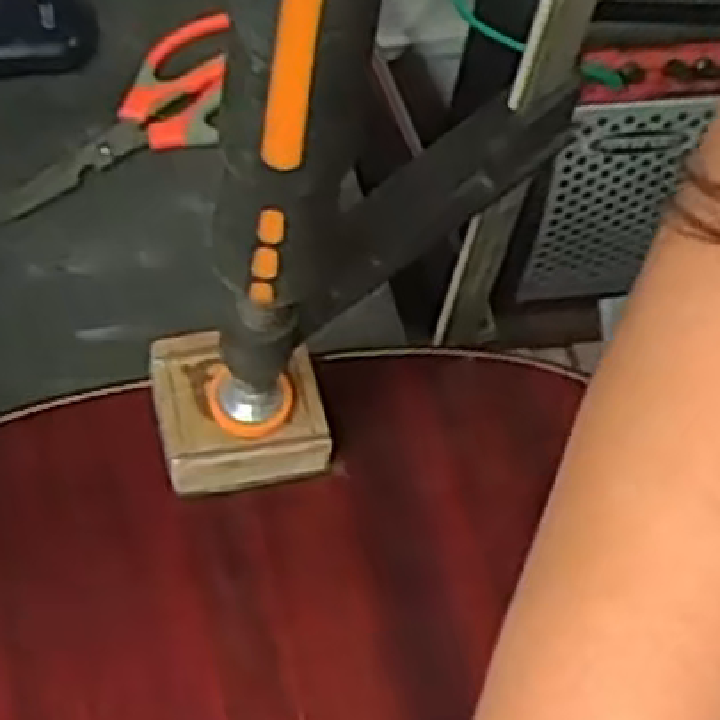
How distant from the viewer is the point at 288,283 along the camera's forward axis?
31.7 centimetres

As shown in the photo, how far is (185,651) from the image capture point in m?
0.371

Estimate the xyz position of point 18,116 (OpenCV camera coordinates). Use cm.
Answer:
(-18.2, -13.0, 62.0)

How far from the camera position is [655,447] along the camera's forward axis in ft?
0.936

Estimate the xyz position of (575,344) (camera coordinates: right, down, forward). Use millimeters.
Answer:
(190, -14, 1060)

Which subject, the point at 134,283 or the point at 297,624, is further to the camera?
the point at 134,283

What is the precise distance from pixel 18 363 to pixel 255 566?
221 millimetres

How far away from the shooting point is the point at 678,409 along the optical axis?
0.285 m

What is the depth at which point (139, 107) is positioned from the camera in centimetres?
63.4

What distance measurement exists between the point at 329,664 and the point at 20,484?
0.119 metres

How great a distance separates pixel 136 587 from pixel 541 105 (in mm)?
214

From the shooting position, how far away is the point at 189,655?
0.371 meters

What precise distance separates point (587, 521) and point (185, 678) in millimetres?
148

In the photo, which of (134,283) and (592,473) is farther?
(134,283)

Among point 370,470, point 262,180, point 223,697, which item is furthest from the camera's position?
point 370,470

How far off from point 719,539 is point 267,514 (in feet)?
0.560

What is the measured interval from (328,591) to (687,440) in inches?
5.81

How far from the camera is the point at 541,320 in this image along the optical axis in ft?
3.425

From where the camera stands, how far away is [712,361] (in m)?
0.282

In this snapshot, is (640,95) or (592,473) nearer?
(592,473)

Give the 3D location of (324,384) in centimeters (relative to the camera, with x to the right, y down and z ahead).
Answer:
(-1.3, 0.9, 43.1)

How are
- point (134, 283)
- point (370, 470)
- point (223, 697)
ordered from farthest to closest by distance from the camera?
point (134, 283)
point (370, 470)
point (223, 697)

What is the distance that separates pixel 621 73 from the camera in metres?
0.886
